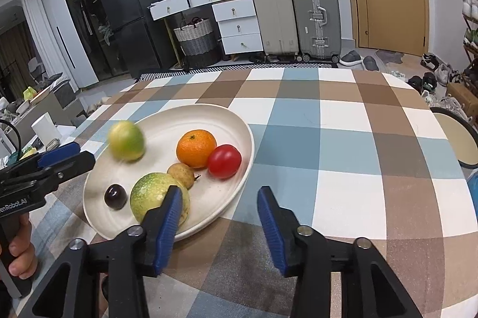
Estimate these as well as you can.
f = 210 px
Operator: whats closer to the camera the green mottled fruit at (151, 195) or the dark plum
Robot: the green mottled fruit
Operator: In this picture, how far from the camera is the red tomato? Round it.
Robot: 18 cm
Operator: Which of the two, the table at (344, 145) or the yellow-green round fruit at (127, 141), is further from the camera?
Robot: the yellow-green round fruit
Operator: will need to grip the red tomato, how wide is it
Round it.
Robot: 3 cm
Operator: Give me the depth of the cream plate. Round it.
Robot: 23 cm
